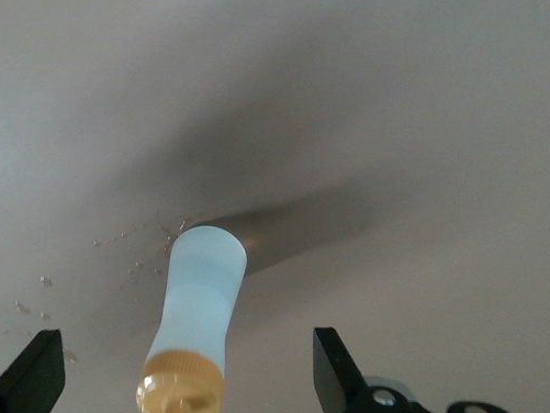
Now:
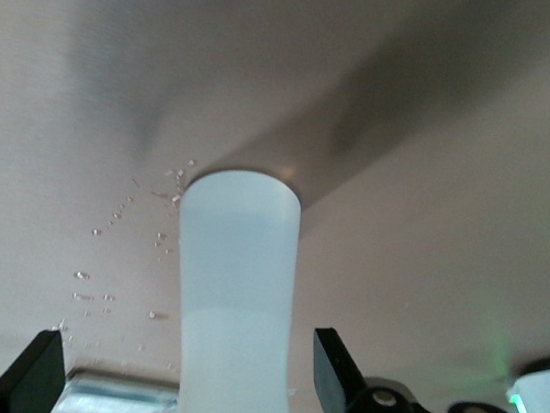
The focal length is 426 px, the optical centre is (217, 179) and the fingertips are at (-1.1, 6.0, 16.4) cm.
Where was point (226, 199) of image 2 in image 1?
[211, 243]
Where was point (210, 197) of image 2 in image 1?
[200, 240]
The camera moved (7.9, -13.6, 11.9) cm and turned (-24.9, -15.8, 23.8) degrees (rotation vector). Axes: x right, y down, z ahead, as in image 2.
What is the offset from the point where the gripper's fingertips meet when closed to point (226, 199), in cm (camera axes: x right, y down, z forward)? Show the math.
Match in image 1: (211, 243)
Lens distortion: small
Corrected for the turn = (211, 243) rotated by (24.9, 15.8, -23.8) degrees = (319, 28)
Disparity in y = 28 - 199 = -171 px
Pixels from centre = 28 - 179 = -151 px
Depth = (focal length × move down - pixels from centre × move ahead) / disparity = (426 × (-13.6) - (-151) × 11.9) / (-171) = (-5793.6 - (-1796.9)) / (-171) = -3996.7 / (-171) = 23.4 cm
Right of the camera = (x - centre x) × depth / focal length = (226 - 217) × 23.4 / 426 = 0.5 cm
Down from the camera = (y - centre y) × depth / focal length = (199 - 179) × 23.4 / 426 = 1.1 cm
Offset = (right, down, depth) - fingertips = (0.5, 1.1, 23.4) - (-1.1, 6.0, 16.4) = (1.6, -4.9, 7.0) cm
Between the fingers? no
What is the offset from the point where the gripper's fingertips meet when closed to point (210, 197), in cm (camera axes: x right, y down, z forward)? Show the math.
Match in image 1: (200, 240)
Lens distortion: small
Corrected for the turn = (200, 240) rotated by (24.9, 15.8, -23.8) degrees = (307, 30)
Disparity in y = 30 - 197 = -167 px
Pixels from centre = 30 - 179 = -149 px
Depth = (focal length × move down - pixels from centre × move ahead) / disparity = (426 × (-13.6) - (-149) × 11.9) / (-167) = (-5793.6 - (-1773.1)) / (-167) = -4020.5 / (-167) = 24.1 cm
Right of the camera = (x - centre x) × depth / focal length = (210 - 217) × 24.1 / 426 = -0.4 cm
Down from the camera = (y - centre y) × depth / focal length = (197 - 179) × 24.1 / 426 = 1.0 cm
Offset = (right, down, depth) - fingertips = (-0.4, 1.0, 24.1) - (-1.1, 6.0, 16.4) = (0.7, -5.0, 7.7) cm
Between the fingers? no
